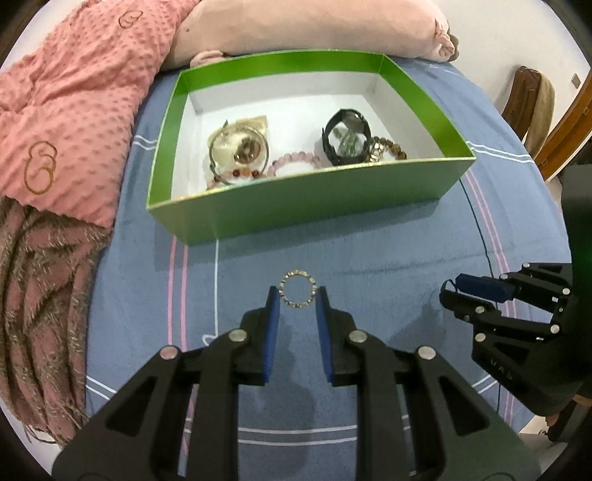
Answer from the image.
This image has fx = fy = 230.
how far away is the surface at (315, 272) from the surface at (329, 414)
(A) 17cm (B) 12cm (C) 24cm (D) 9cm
(B)
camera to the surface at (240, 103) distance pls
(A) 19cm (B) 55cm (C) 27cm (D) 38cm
(C)
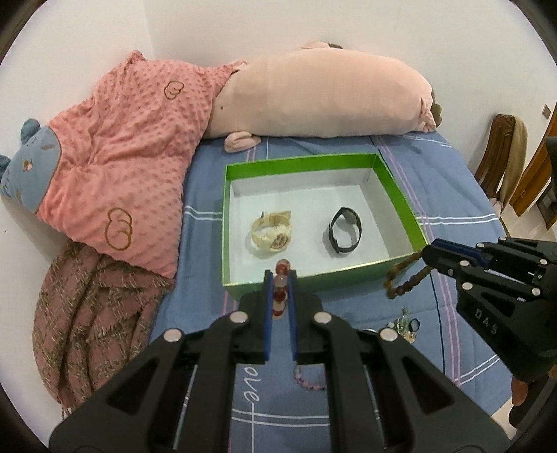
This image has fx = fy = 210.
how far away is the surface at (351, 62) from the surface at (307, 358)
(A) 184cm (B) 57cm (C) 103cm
(B)
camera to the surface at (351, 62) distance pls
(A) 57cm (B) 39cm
(B)
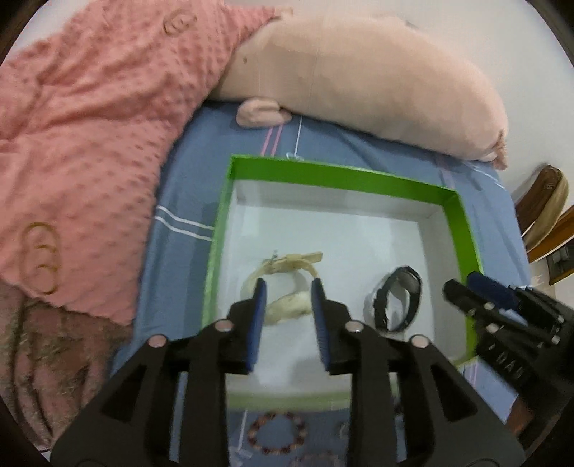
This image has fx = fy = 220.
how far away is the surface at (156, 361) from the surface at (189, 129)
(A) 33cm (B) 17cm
(A)
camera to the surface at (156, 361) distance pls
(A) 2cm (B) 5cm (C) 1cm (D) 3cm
(B)
